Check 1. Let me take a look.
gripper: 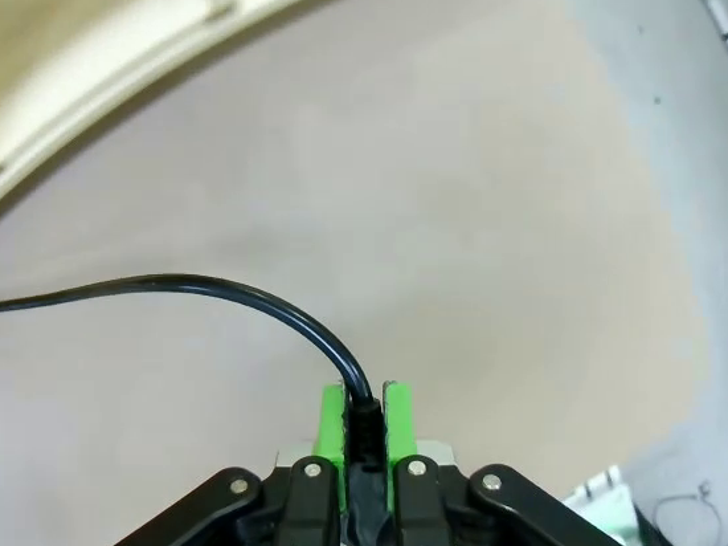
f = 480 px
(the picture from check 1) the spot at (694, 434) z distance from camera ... 1138 mm
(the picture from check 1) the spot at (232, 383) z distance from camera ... 329 mm
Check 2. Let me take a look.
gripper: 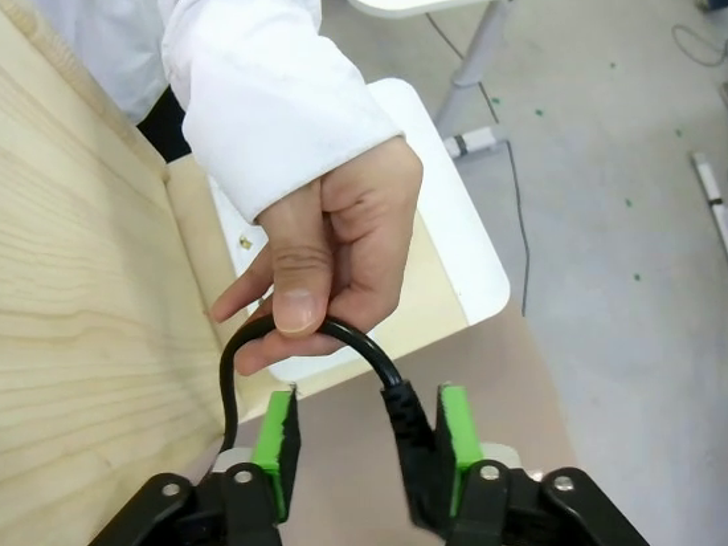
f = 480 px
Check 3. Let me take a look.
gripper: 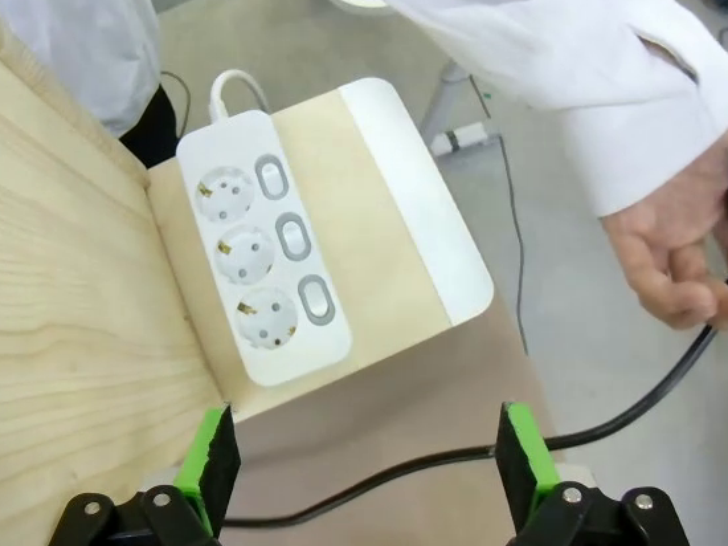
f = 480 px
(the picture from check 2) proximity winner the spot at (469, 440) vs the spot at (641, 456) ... the spot at (469, 440)
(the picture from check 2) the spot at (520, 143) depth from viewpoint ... 1421 mm
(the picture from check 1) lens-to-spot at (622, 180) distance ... 326 mm
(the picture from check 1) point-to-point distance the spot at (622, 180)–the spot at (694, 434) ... 1260 mm
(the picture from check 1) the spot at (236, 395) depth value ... 330 mm
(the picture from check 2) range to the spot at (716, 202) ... 1413 mm
